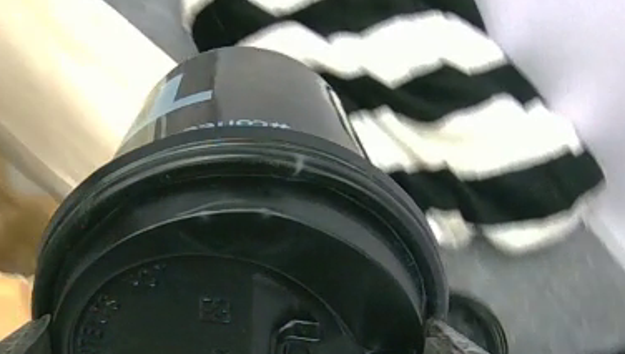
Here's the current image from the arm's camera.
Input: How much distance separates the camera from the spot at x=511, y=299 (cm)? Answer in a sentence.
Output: From the lens, the spot at x=511, y=299 is about 65.0 centimetres away.
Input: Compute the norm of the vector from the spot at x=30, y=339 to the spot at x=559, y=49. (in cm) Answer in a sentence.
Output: Going straight from the spot at x=30, y=339 to the spot at x=559, y=49 covers 64.0 centimetres.
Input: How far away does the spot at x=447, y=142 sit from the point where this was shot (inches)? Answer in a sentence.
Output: The distance between the lens and the spot at x=447, y=142 is 24.2 inches.
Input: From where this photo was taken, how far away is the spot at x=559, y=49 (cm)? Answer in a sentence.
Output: Measured from the camera, the spot at x=559, y=49 is 68.5 centimetres away.
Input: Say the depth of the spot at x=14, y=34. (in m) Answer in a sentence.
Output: In camera coordinates, the spot at x=14, y=34 has a depth of 0.370 metres.
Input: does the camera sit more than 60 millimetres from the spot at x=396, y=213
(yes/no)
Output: yes
